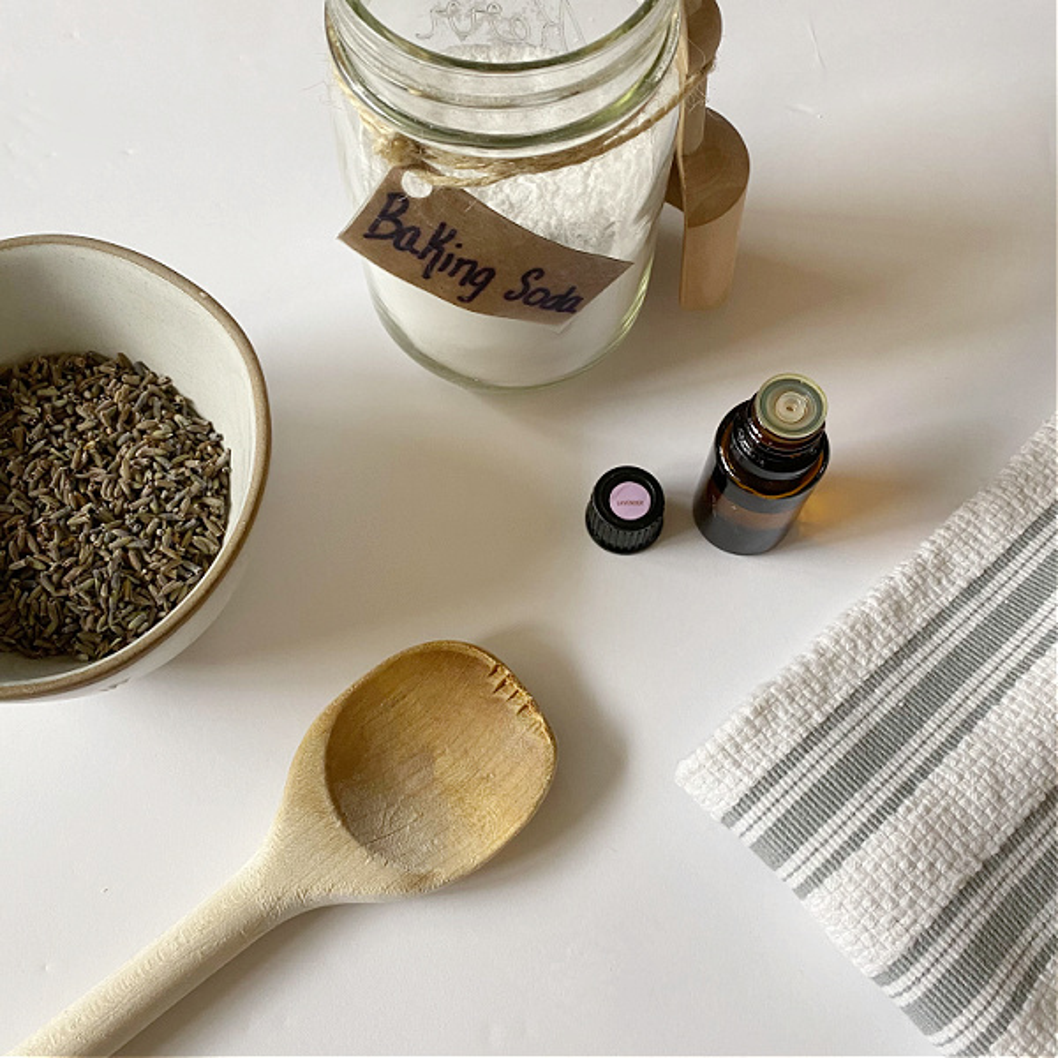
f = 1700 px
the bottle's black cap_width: 0.8 inches.
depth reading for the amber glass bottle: 15.4 inches.
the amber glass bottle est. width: 1.0 inches.
